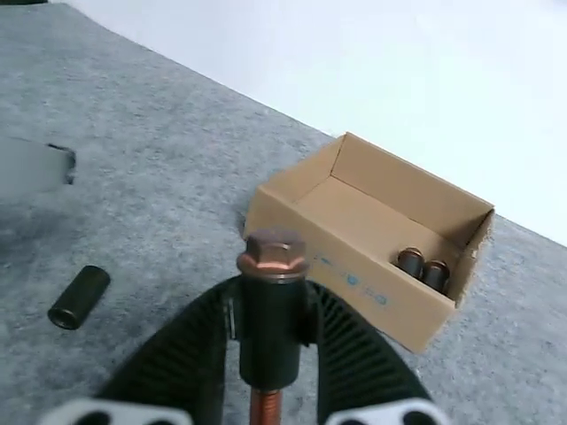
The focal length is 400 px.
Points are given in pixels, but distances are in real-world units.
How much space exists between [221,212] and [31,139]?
177 millimetres

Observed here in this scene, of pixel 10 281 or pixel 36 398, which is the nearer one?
pixel 36 398

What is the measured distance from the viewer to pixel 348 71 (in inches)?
17.75

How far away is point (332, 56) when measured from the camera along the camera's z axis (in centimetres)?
45.2

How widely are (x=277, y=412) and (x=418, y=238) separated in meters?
0.27

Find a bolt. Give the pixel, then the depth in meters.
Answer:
(273, 252), 0.105 meters

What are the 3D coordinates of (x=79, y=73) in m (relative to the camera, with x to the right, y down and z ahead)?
(-0.247, -0.160, 0.463)

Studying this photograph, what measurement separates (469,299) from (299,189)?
0.542ft

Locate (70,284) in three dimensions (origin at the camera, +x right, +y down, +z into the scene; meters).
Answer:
(-0.127, 0.041, 0.228)

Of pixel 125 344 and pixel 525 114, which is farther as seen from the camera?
pixel 525 114

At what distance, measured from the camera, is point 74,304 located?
8.49 inches

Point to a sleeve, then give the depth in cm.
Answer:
[270,332], 10.9 cm

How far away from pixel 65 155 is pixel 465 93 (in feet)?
1.26

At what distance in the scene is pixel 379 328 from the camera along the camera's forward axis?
0.880ft

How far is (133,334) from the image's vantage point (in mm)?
224

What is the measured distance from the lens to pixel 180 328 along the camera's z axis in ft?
0.31

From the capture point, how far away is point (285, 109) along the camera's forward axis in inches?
20.03

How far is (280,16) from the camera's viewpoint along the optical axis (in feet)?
1.51

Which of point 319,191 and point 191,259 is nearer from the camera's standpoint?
point 191,259
